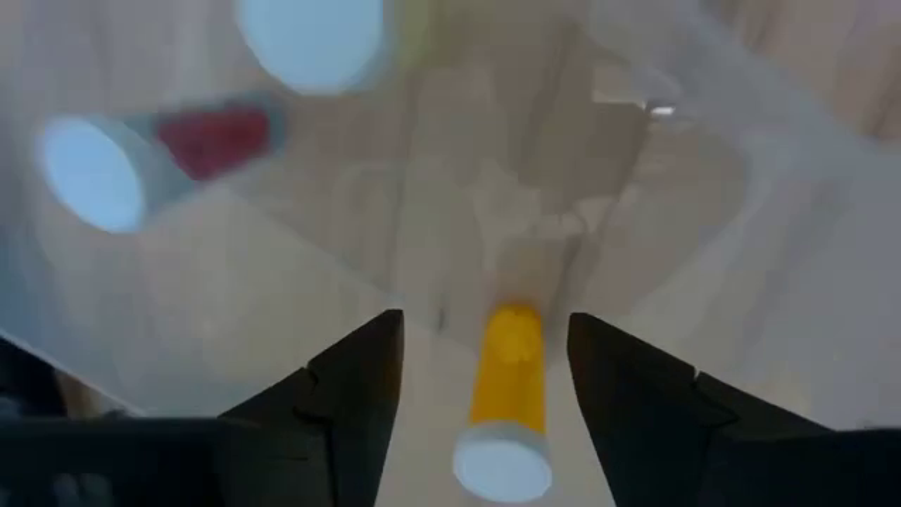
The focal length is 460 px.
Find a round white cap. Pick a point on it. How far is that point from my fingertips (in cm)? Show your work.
Where the fingertips would meet: at (495, 337), depth ≈ 11.0 cm
Round white cap: at (317, 42), depth ≈ 7.6 cm
Forward = object depth − fingertip depth = 7.6 − 11.0 = -3.4 cm
Right of the fingertips ≈ -3.3 cm
Down from the fingertips ≈ -5.5 cm
Total distance = √(forward² + right² + down²) = √((-3.4)² + (-3.3)² + (-5.5)²) = 7.3 cm
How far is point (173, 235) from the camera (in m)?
0.18
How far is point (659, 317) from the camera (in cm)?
16.0
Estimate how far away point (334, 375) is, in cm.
7.1
